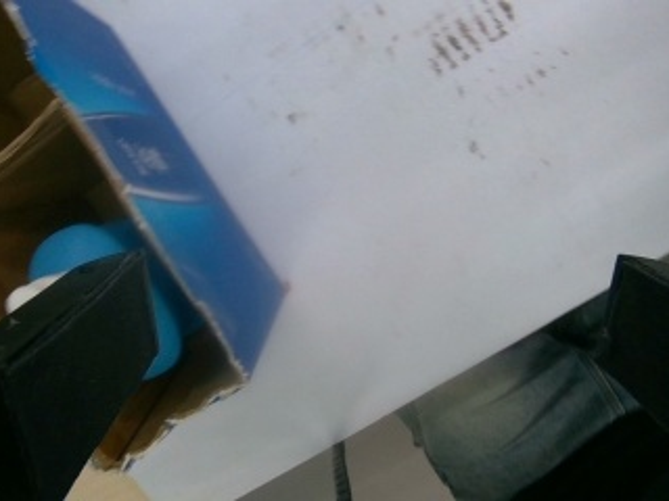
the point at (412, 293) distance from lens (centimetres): 38.1
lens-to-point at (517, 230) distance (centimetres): 37.3
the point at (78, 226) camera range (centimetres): 21.6
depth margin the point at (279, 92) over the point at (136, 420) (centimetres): 10.1
